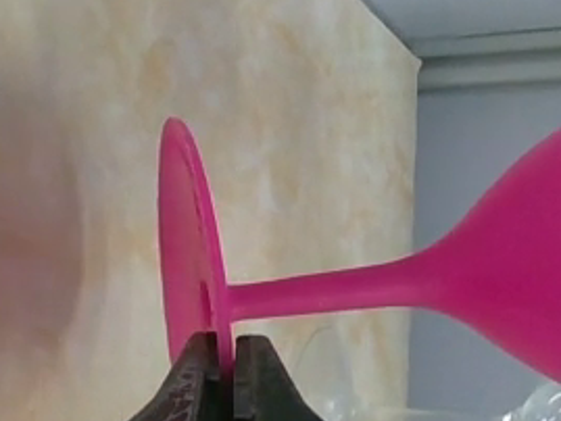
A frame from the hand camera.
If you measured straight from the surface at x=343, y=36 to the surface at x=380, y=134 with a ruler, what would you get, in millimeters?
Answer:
Roughly 71 millimeters in a straight line.
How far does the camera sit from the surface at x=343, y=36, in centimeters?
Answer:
Depth: 37.1 centimeters.
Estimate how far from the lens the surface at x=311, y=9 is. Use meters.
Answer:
About 0.336 meters.
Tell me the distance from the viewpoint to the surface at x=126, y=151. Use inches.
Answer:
The surface at x=126, y=151 sits about 8.6 inches away.
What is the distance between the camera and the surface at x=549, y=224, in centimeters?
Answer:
The camera is 16.8 centimeters from the surface at x=549, y=224.
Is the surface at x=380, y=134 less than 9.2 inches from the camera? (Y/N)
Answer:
N.
